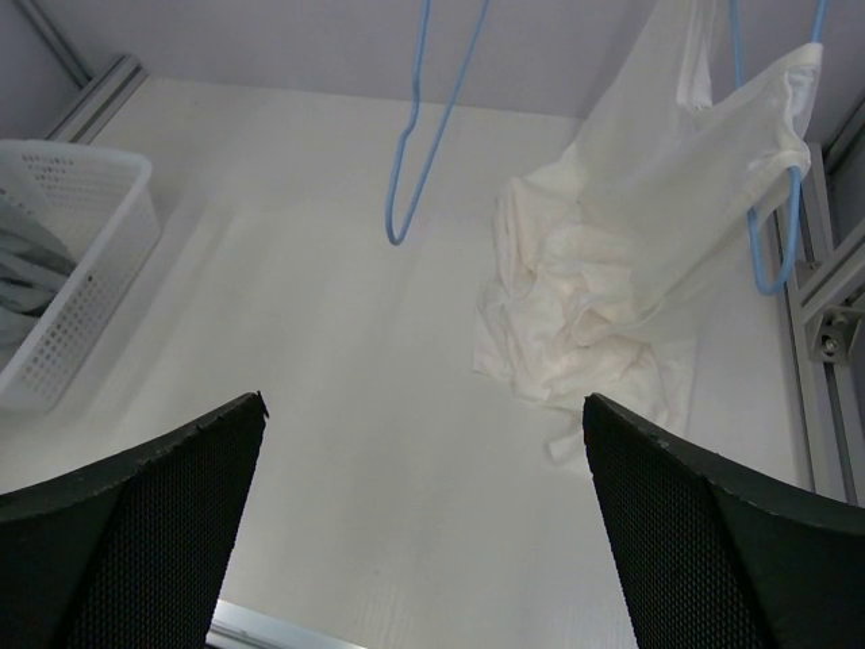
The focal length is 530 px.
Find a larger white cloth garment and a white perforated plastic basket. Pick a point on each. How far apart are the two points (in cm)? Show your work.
Larger white cloth garment: pixel (614, 237), depth: about 57.1 cm
White perforated plastic basket: pixel (85, 192), depth: about 70.1 cm
Gap in the image plane: about 66.6 cm
Depth gap = 70.1 - 57.1 = 13.0 cm
Straight-line distance = sqrt(gap in the image plane^2 + depth gap^2) = sqrt(66.6^2 + 13.0^2) = 67.9 cm
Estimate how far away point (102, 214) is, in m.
0.724
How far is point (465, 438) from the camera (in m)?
0.531
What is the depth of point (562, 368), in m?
0.532
